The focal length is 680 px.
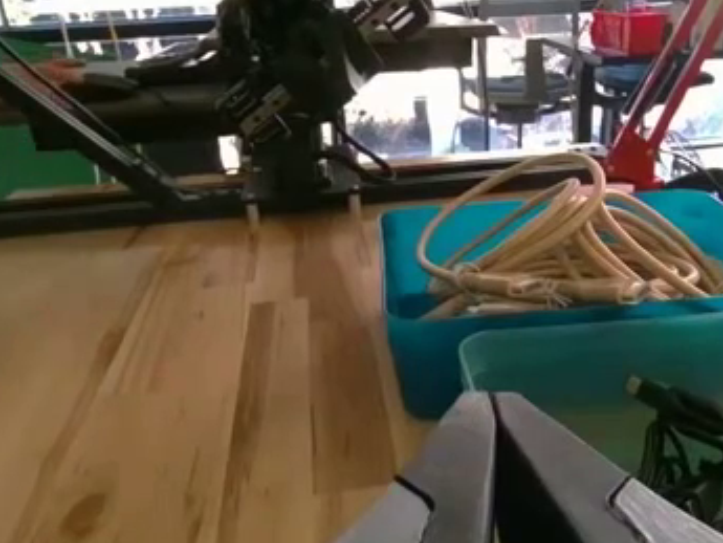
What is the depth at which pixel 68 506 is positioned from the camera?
34.3cm

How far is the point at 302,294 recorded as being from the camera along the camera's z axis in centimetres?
54.7

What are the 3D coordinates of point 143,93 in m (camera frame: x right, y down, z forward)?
(-0.339, -0.279, 1.120)

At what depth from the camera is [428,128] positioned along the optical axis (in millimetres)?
3640

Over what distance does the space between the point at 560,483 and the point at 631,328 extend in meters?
0.275

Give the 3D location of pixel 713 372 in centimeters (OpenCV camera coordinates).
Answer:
(18.2, 5.2, 33.0)

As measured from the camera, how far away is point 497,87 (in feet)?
11.036

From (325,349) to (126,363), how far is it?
5.22 inches

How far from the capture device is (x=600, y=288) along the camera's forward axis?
1.166 feet

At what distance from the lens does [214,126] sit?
109.3 centimetres

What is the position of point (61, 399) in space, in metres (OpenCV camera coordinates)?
(-0.183, 0.079, 0.434)

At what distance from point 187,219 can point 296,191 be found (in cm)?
11.9

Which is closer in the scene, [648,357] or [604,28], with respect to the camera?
[648,357]

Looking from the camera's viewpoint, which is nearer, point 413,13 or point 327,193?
point 413,13

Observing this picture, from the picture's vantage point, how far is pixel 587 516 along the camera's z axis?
2.48 inches

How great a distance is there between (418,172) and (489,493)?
29.23 inches

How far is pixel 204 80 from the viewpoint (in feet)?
3.892

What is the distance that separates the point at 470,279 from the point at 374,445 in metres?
0.106

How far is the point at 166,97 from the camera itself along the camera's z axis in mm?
1101

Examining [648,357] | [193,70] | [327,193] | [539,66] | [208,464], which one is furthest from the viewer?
[539,66]

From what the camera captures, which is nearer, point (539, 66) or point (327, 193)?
point (327, 193)

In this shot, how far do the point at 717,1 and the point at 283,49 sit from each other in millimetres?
354

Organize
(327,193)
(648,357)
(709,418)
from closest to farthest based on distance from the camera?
(709,418) < (648,357) < (327,193)
